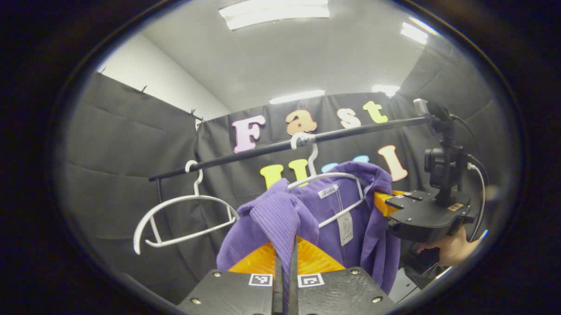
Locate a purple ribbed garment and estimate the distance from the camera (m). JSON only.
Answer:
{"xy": [275, 213], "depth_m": 0.138}

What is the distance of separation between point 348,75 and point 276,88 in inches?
56.41

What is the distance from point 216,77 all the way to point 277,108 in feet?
4.929

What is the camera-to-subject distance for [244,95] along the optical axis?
2.519m

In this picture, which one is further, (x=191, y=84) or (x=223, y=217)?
(x=191, y=84)

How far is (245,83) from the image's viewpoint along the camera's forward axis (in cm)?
218.0

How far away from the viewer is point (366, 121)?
3.407 ft

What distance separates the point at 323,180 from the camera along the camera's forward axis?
0.270m

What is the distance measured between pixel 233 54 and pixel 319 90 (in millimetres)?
1901

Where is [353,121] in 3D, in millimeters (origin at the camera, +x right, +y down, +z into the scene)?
(582, -329, 1055)

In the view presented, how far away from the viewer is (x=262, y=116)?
1182mm

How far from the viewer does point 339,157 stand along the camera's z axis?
0.968 metres

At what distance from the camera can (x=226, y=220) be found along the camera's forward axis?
846mm

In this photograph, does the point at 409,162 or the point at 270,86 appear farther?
the point at 270,86

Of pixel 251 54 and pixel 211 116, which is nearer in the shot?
pixel 251 54

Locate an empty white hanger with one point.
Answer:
(180, 217)

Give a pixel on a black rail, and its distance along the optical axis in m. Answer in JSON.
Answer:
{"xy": [263, 150], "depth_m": 0.288}

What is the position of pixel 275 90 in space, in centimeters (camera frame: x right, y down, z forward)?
(-9.6, -144.0, 253.8)

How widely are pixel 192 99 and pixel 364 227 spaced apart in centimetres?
210.7

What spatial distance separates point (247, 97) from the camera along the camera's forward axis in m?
2.598
